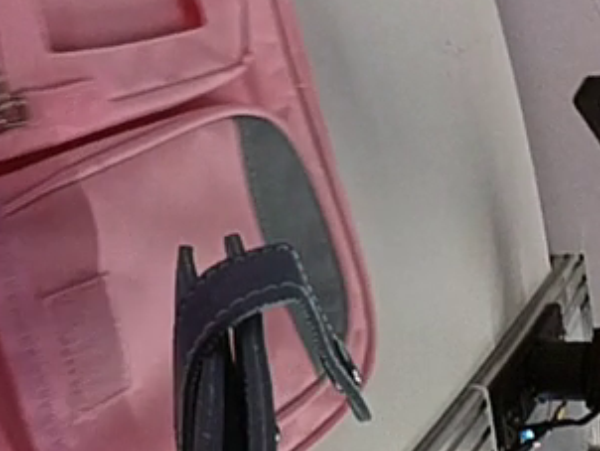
Operator: Camera distance of the wallet at pixel (233, 372)? Answer in inches.
Robot: 3.9 in
Operator: Work out how far point (420, 320) is from the camera's viewpoint. Answer in inches.
Robot: 21.3 in
Operator: From where the camera is, is point (302, 78) the more distant one compared to point (400, 346)? (yes/no)
Robot: no
Operator: Please determine how far apart point (420, 320) and point (559, 32) are. Answer in inches.
Robot: 15.7 in
Operator: I want to know how far point (18, 169) is from the camera. Answer in inches.
Robot: 6.9 in
